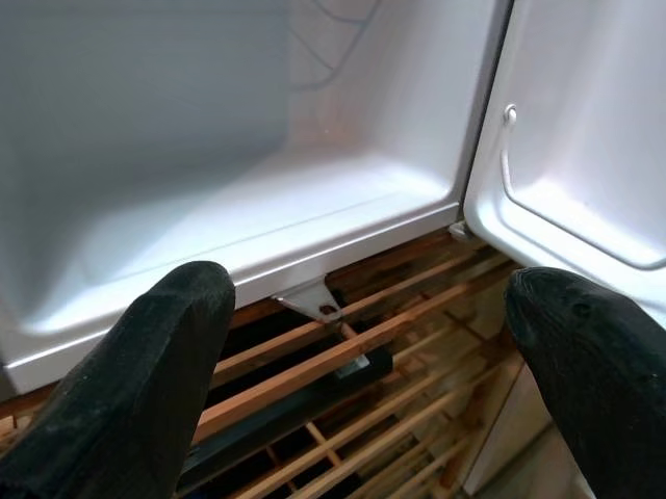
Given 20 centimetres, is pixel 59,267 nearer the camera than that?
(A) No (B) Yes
A
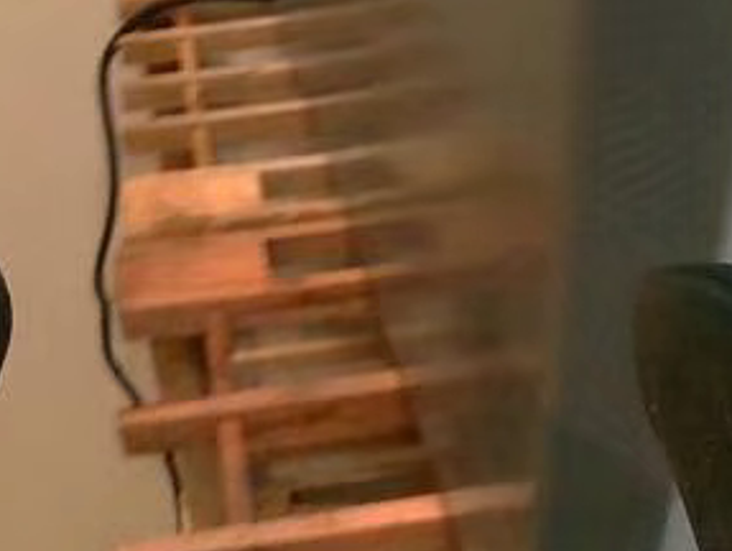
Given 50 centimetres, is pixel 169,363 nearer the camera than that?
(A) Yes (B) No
A
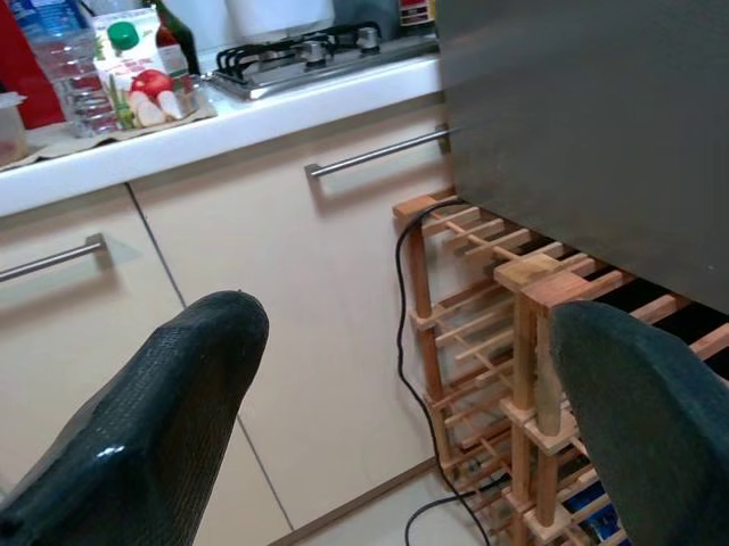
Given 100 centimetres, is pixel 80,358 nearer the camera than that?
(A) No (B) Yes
B
